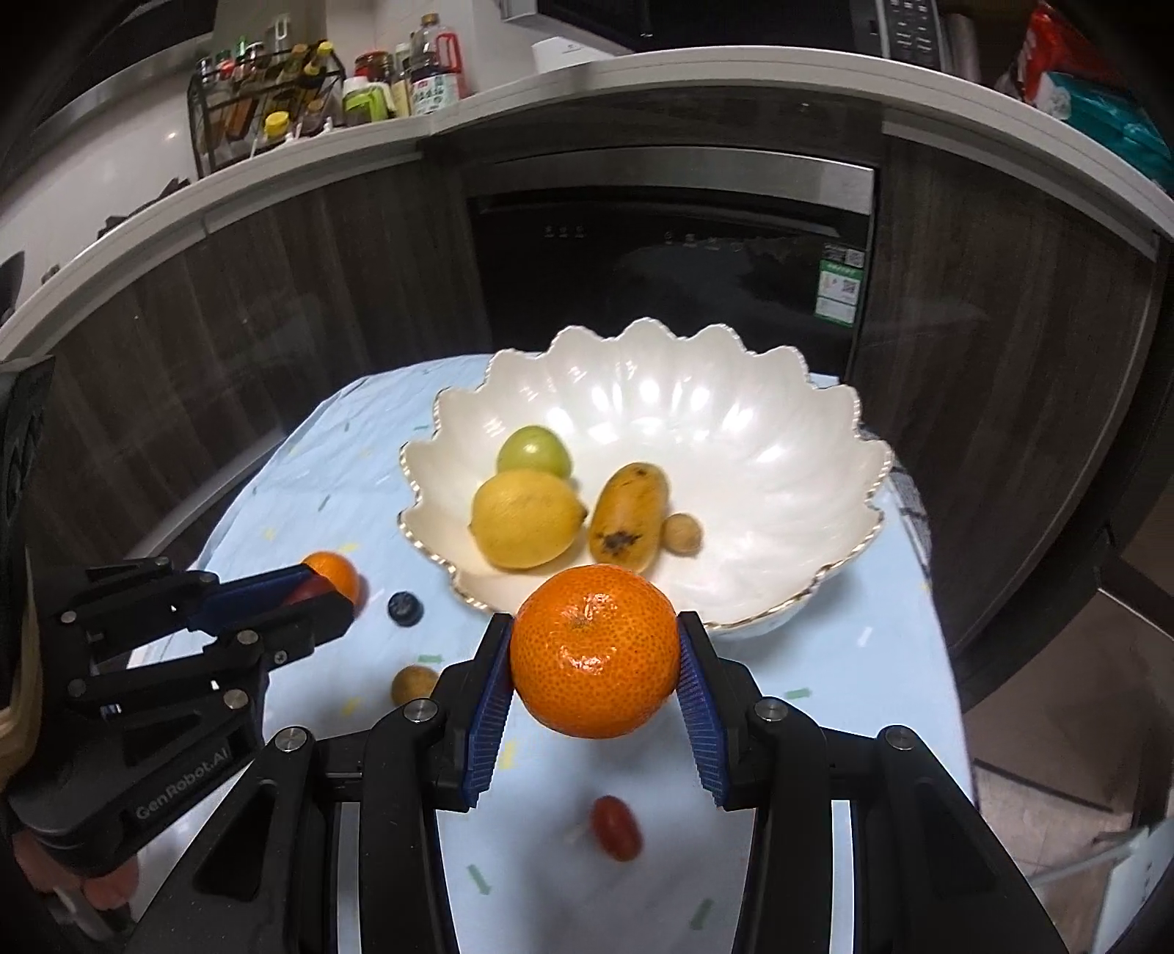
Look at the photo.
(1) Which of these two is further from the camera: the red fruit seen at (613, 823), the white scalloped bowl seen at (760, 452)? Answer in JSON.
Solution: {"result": "white scalloped bowl"}
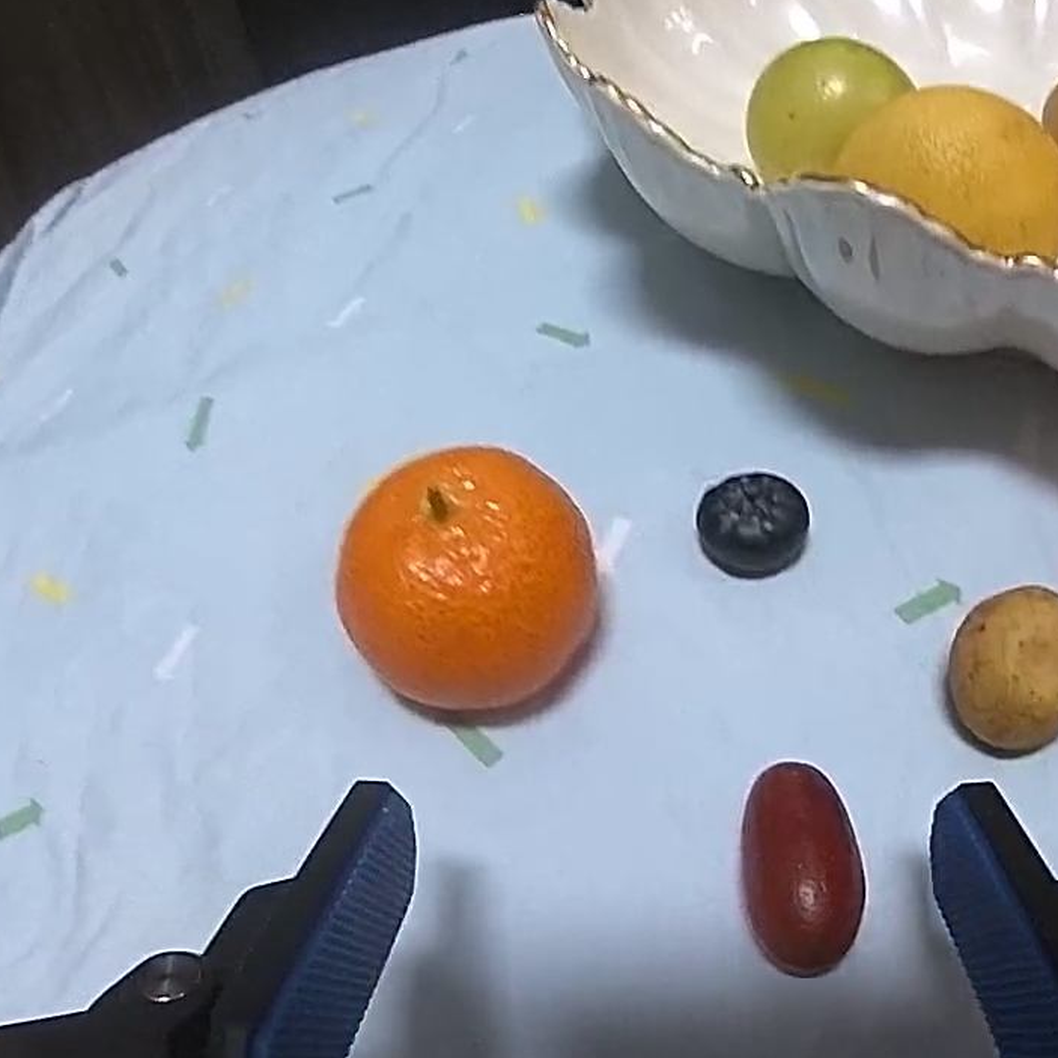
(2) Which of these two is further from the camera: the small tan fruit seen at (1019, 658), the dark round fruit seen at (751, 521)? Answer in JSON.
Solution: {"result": "dark round fruit"}
